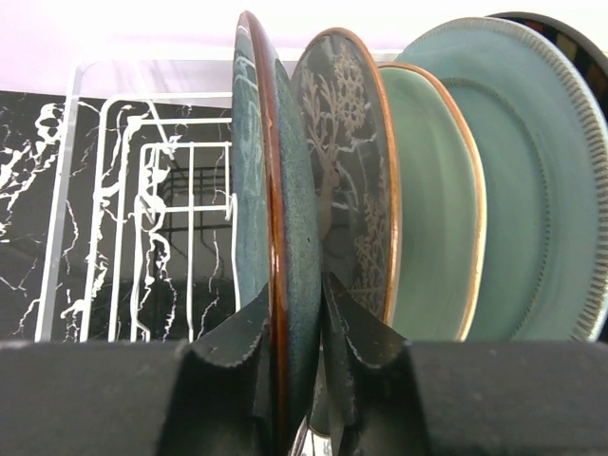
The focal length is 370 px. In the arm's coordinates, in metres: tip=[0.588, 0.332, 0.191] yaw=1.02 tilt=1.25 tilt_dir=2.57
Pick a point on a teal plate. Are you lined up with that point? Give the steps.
Teal plate: pixel (277, 254)
Going straight down, the gripper lands at: (303, 280)
Offset right in the picture ≈ -0.011 m
Offset up in the picture ≈ -0.008 m, after correcting for the viewing angle (in raw pixels, the point is above the landing spot)
Picture right, in the arm's axes = (cos(yaw), sin(yaw)) = (cos(1.02), sin(1.02)) = (0.523, 0.852)
Picture up, in the arm's axes = (-sin(yaw), cos(yaw)) = (-0.852, 0.523)
Move = offset right · picture right + offset up · picture up = -0.011 · (0.523, 0.852) + (-0.008) · (-0.852, 0.523) = (0.001, -0.014) m
New position = tip + move = (0.588, 0.332) + (0.001, -0.014) = (0.589, 0.318) m
Distance to move = √(0.001² + (-0.014)²) = 0.014 m
Lined up (within 0.02 m)? 0.014 < 0.02, so yes
